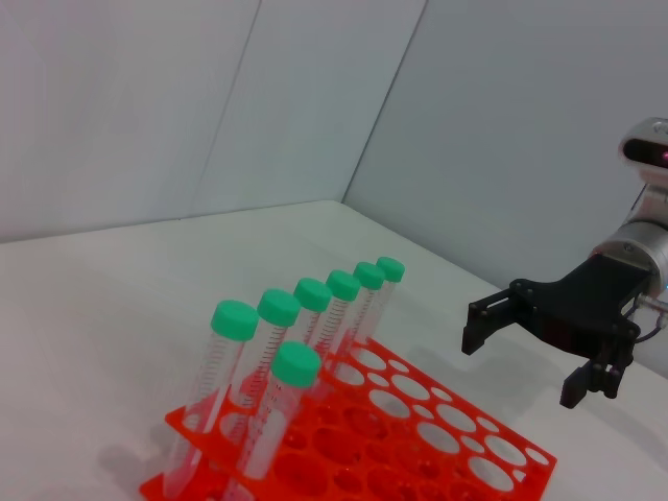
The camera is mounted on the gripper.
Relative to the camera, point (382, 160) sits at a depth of 40.1 in.
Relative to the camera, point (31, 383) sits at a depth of 14.8 in.
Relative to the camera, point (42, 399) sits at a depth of 14.5 in.
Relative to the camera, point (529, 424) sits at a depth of 22.9 in.
